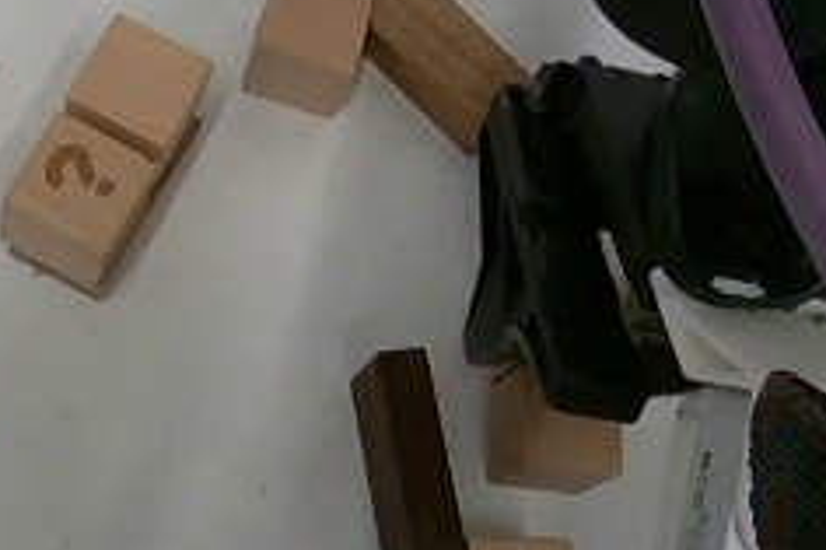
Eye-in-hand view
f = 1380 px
If a horizontal line sweeps down the photo from its top edge, which would it touch first, the plain cube located at (309, 47) or the question-mark block located at (75, 208)? Answer: the plain cube
If a tracker's offset is estimated x minus true x (rightward positive), and it put the estimate on the question-mark block located at (75, 208) when the truth was the plain cube located at (309, 47), is the offset negative or positive? Answer: negative
A scanner reads this picture one horizontal line at a time, beginning with the bottom line. Which of the question-mark block located at (75, 208) or the plain cube located at (309, 47) does it reach first? Answer: the question-mark block
Which of the two gets the smaller horizontal pixel coordinate, the plain cube located at (309, 47) or the question-mark block located at (75, 208)? Answer: the question-mark block
